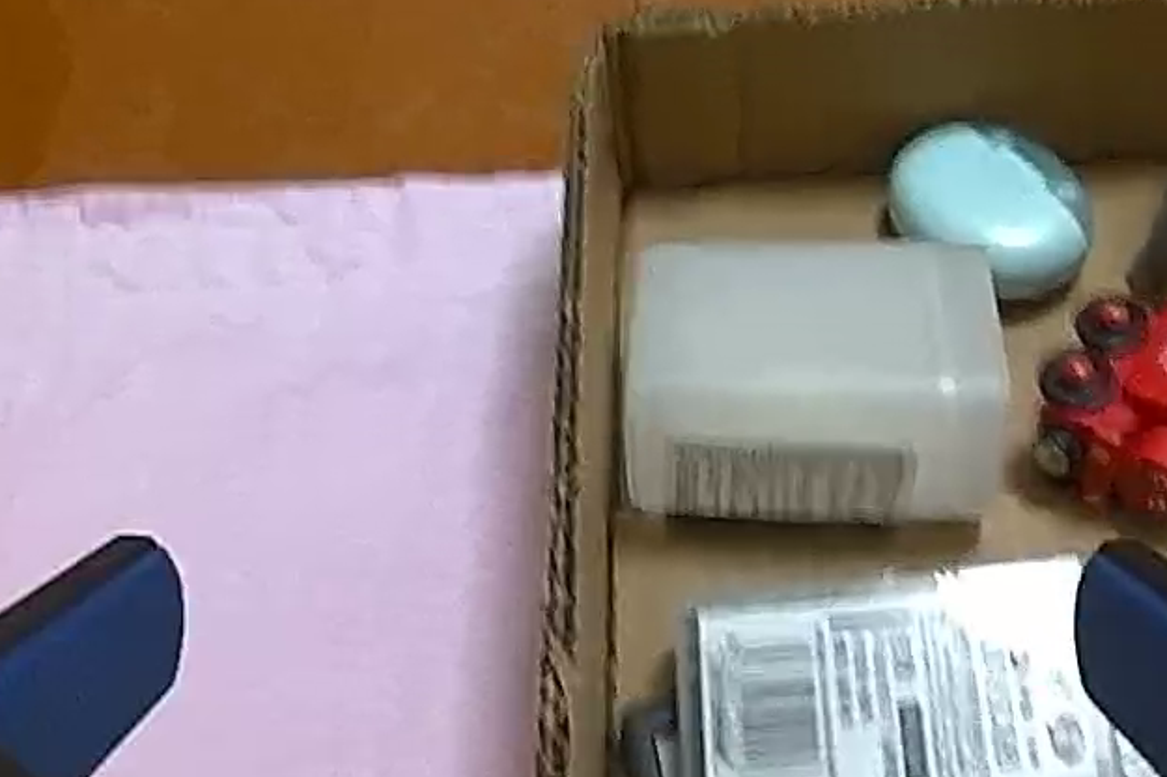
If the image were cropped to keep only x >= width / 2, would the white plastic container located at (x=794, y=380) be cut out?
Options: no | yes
no
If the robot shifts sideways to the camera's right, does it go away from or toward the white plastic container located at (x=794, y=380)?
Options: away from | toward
toward
